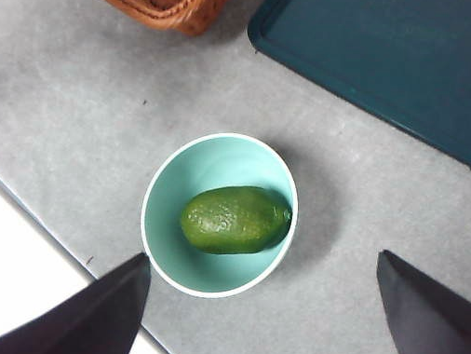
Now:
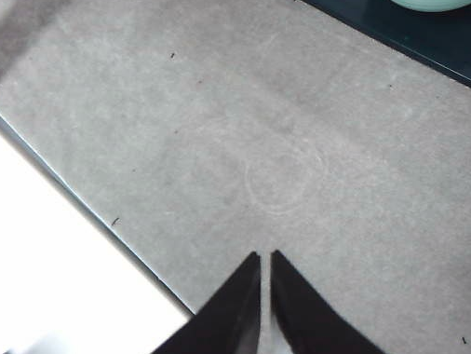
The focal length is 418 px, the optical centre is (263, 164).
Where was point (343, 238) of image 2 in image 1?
[300, 273]
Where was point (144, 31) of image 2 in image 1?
[118, 79]
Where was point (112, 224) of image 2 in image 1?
[87, 263]
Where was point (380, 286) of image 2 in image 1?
[332, 317]
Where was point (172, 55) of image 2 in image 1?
[144, 102]
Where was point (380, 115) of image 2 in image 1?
[331, 159]
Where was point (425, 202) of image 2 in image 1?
[371, 239]
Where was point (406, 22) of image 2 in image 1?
[353, 75]
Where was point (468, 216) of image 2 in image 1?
[408, 251]
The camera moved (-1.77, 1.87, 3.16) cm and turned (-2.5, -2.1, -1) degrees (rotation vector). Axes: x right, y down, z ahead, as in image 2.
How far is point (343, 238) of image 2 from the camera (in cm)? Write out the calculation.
Same point in image 1: (300, 273)
Lens distortion: small
Without the rotation = (300, 273) rotated by (2.5, 2.1, 1) degrees = (313, 255)
Parallax in x = 313 - 343 = -30 px
Pixels from centre = 313 - 263 = 50 px
Depth = (focal length · move right - pixels from centre · move ahead) / parallax = (418 · (-1.77) - 50 · 3.16) / (-30) = (-739.86 - 158) / (-30) = -897.86 / (-30) = 29.9 cm
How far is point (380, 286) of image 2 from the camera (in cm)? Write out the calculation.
Same point in image 1: (332, 317)
Lens distortion: small
Without the rotation = (332, 317) rotated by (2.5, 2.1, 1) degrees = (344, 299)
Parallax in x = 344 - 380 = -36 px
Pixels from centre = 344 - 263 = 81 px
Depth = (focal length · move right - pixels from centre · move ahead) / parallax = (418 · (-1.77) - 81 · 3.16) / (-36) = (-739.86 - 255.96) / (-36) = -995.82 / (-36) = 27.7 cm
